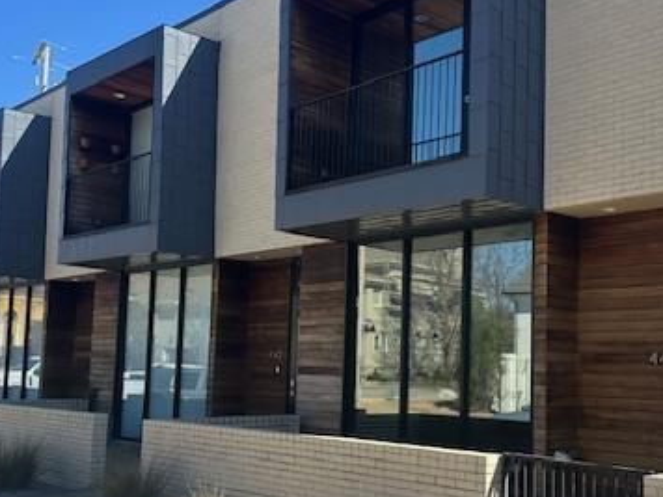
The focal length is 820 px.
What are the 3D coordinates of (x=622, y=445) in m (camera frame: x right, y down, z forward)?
(3.21, 2.17, 8.77)

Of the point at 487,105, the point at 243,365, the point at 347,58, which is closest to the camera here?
the point at 487,105

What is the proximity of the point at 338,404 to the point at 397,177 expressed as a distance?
356cm

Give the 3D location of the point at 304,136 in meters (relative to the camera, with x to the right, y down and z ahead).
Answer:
(-0.35, -1.49, 11.21)

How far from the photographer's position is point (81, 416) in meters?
12.0

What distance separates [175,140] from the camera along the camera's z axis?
13.4m

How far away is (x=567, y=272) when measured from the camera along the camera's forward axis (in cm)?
932

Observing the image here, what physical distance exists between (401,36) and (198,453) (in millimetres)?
6354

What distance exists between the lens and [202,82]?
547 inches

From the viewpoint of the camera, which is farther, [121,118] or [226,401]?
[121,118]

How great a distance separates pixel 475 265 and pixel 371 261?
1.88 metres

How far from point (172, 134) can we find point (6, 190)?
637cm

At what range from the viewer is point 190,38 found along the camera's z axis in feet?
45.6

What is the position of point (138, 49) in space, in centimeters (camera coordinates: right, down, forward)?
(-318, -328, 1411)

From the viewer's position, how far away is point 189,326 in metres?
14.8

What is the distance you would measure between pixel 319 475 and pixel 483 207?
11.2 ft

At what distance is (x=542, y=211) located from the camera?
9.14 m

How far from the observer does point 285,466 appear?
8.45m

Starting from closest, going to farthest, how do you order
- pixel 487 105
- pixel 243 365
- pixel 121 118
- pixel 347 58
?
pixel 487 105 → pixel 347 58 → pixel 243 365 → pixel 121 118

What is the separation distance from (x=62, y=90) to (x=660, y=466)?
1491 centimetres

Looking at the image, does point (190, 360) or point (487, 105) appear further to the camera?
point (190, 360)

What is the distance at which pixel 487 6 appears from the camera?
875cm

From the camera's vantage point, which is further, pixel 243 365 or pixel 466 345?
pixel 243 365
